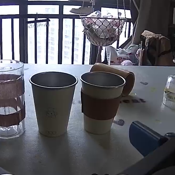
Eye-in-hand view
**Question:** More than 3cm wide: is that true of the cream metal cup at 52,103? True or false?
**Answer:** True

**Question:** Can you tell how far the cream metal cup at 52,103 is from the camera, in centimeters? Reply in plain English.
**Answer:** In this image, the depth of the cream metal cup at 52,103 is roughly 30.9cm.

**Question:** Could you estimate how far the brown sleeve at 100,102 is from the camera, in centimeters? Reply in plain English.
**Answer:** The brown sleeve at 100,102 appears at a camera distance of 32.0cm.

